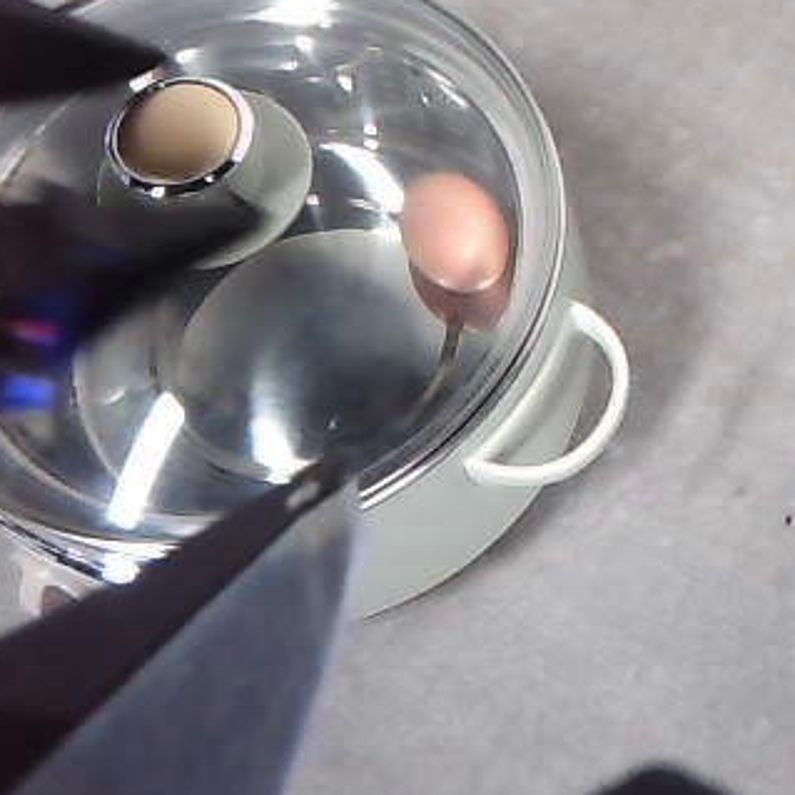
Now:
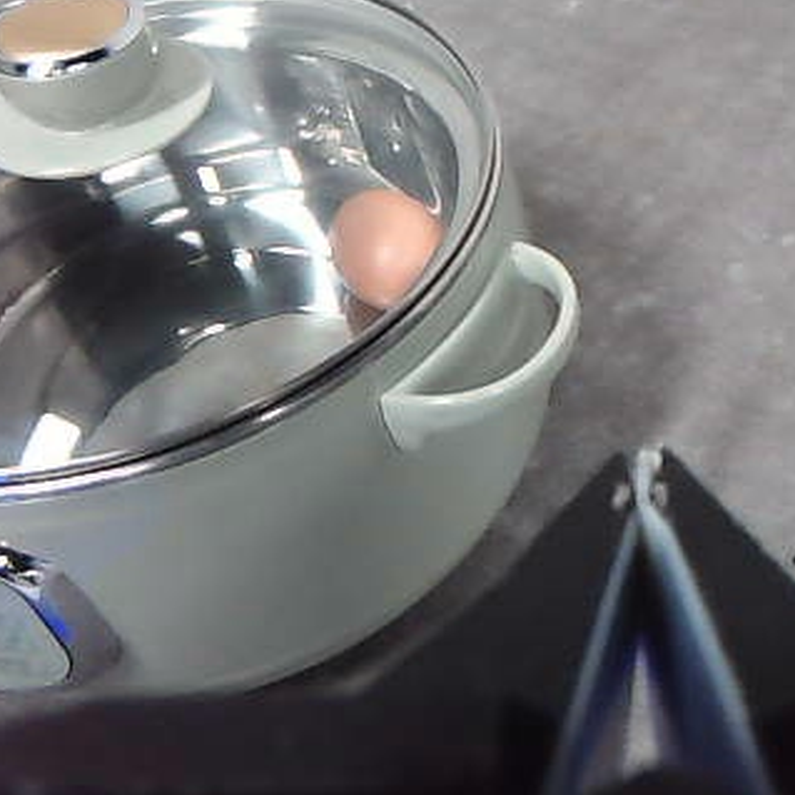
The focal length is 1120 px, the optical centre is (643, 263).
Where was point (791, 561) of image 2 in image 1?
[784, 521]
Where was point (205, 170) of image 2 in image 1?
hidden
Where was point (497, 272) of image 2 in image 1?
[562, 332]
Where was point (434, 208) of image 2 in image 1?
[496, 207]
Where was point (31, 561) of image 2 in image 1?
hidden
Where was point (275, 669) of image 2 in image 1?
[372, 608]
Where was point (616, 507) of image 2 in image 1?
on the gripper
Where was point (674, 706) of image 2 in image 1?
on the gripper
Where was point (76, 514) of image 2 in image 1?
hidden
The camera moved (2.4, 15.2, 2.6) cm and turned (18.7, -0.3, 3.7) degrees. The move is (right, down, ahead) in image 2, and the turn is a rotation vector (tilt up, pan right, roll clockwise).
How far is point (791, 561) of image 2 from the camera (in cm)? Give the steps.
Same point in image 1: (784, 521)
Lens distortion: small
Without the rotation = (784, 521) rotated by (-18.7, 0.3, -3.7) degrees = (842, 942)
Parallax in y = 942 - 561 = 381 px
Pixels from centre = 942 - 263 = 679 px
Depth = (focal length · move down - pixels from centre · move ahead) / parallax = (1120 · 15.2 - 679 · 2.6) / 381 = (17024 - 1765.4) / 381 = 15258.6 / 381 = 40.0 cm
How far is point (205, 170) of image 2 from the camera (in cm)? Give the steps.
Same point in image 1: hidden, so can't triangulate
Estimated depth ≈ 44.1 cm
